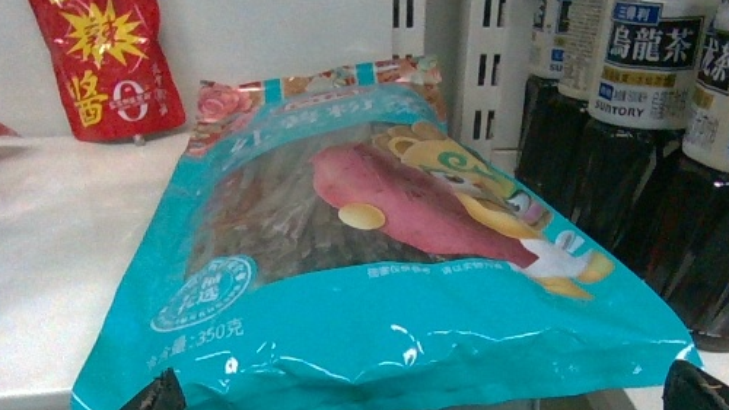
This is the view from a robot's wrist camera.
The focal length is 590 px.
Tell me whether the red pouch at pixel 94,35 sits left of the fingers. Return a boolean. true
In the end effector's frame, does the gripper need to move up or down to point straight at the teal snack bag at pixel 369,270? Down.
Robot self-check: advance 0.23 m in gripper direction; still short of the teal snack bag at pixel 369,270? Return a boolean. false
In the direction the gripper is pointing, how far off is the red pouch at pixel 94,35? Roughly 392 mm.
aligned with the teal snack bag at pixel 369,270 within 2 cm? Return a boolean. false
